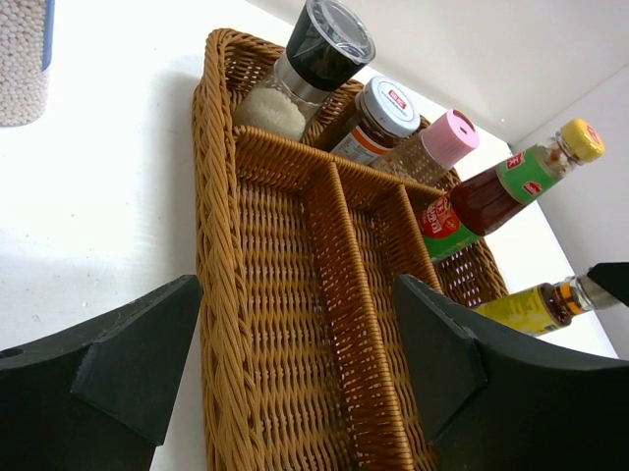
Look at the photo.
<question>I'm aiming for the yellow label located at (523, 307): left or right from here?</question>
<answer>Right.</answer>
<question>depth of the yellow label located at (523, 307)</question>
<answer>29.5 cm.</answer>
